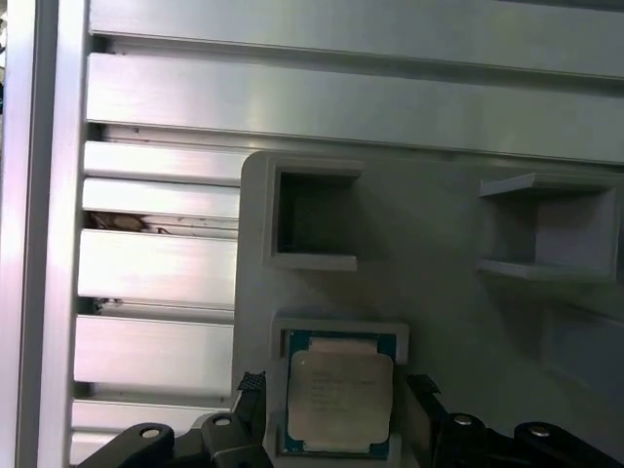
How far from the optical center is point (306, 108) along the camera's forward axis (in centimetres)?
17.5

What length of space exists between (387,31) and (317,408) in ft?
0.55

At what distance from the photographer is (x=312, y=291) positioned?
17.2 cm

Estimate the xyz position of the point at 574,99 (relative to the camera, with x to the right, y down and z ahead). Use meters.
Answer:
(0.123, -0.065, 0.179)

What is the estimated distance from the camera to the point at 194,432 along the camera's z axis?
10.2 centimetres

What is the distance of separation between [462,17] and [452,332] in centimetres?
14.5

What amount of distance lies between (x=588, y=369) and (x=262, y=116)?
17.1 centimetres

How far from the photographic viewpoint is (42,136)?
0.569 feet

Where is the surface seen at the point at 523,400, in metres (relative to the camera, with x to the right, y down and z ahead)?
(0.098, 0.075, 0.178)

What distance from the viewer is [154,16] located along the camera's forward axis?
172 mm

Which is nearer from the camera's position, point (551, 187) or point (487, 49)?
point (551, 187)

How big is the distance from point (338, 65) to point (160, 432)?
160mm

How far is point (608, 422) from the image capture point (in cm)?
18.0

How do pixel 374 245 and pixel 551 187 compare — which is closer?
pixel 551 187

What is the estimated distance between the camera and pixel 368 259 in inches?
6.78

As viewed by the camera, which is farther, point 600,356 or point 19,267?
point 19,267

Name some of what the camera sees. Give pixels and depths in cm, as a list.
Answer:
- cpu [340,404]: 16.0 cm

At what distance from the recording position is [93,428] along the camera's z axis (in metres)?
0.18
